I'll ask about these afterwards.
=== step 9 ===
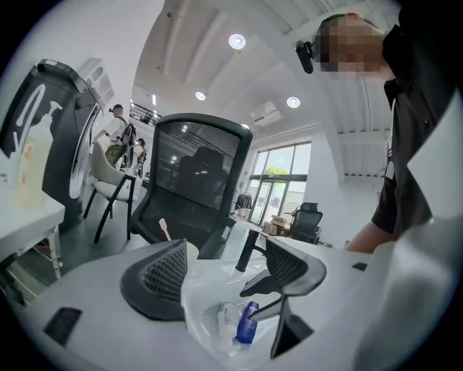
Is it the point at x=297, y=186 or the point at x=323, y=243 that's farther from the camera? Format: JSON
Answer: {"answer": "point at x=297, y=186"}
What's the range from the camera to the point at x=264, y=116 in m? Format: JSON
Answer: {"answer_m": 4.53}
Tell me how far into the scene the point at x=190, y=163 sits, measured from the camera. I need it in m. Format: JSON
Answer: {"answer_m": 0.42}
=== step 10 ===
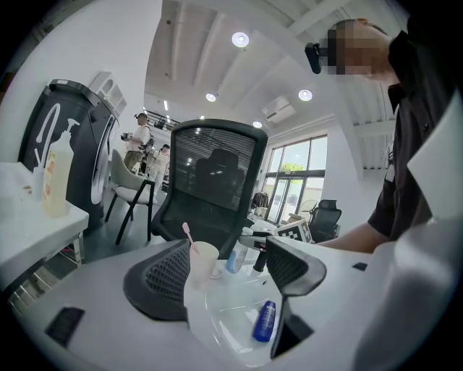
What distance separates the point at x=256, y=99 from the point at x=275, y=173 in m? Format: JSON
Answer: {"answer_m": 3.82}
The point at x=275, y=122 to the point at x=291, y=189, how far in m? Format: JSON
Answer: {"answer_m": 3.64}
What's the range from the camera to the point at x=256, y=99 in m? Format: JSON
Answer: {"answer_m": 4.25}
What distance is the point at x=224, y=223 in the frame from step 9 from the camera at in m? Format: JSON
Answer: {"answer_m": 0.43}
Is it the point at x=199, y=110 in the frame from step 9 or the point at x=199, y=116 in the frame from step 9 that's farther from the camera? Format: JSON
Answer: {"answer": "point at x=199, y=110 in the frame from step 9"}
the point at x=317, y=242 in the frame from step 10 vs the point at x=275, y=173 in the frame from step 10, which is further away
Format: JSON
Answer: {"answer": "point at x=275, y=173 in the frame from step 10"}
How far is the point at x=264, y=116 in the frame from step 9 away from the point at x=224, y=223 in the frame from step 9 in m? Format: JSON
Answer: {"answer_m": 5.60}
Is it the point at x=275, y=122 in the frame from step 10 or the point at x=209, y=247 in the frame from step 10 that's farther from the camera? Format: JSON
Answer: {"answer": "point at x=275, y=122 in the frame from step 10"}
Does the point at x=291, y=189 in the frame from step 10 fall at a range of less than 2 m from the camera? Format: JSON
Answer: {"answer": false}
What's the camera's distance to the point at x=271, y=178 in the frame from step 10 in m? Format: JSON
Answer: {"answer_m": 5.79}
